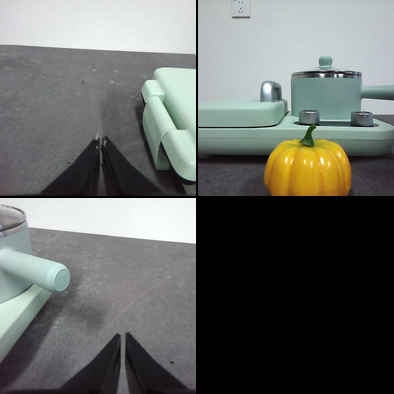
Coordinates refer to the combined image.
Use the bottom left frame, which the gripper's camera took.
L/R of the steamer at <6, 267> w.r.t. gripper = left
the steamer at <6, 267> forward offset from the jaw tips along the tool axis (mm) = 102
